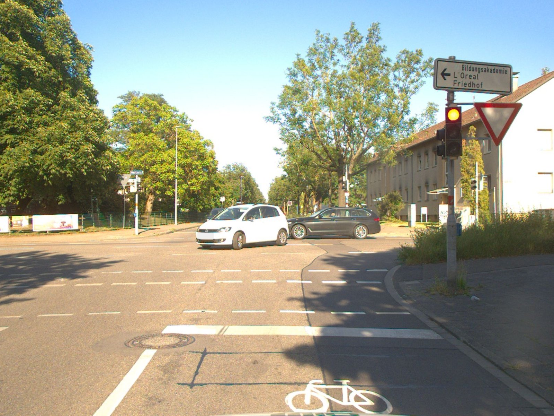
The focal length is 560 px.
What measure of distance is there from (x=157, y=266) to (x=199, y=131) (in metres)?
48.5

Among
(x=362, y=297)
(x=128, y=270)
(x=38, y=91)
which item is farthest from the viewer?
(x=38, y=91)

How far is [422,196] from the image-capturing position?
52036 millimetres

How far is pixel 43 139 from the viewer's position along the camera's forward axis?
28.4 m

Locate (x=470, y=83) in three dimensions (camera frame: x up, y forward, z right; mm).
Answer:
(2086, 9724, 3394)

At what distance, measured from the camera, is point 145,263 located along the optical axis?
15148 millimetres

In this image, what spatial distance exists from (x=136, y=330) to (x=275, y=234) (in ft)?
49.3

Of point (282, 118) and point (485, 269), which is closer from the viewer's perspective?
point (485, 269)

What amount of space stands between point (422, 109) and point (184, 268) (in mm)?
26678

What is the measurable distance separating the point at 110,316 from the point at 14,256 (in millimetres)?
12402

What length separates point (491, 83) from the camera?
974 centimetres

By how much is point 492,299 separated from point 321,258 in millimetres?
7793

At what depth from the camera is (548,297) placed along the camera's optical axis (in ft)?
28.4

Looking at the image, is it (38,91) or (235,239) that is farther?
(38,91)

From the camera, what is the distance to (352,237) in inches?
1063

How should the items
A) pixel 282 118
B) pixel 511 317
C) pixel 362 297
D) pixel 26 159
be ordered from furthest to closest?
1. pixel 282 118
2. pixel 26 159
3. pixel 362 297
4. pixel 511 317

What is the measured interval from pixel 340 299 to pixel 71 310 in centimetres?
423

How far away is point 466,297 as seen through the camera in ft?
29.4

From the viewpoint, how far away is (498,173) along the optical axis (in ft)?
122

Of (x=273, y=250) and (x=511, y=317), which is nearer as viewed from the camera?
(x=511, y=317)

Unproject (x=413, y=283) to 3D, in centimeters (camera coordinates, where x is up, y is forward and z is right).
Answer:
(-142, 1106, 271)

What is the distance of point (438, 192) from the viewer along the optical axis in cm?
4741

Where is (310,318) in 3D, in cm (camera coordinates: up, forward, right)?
(-143, 766, 46)
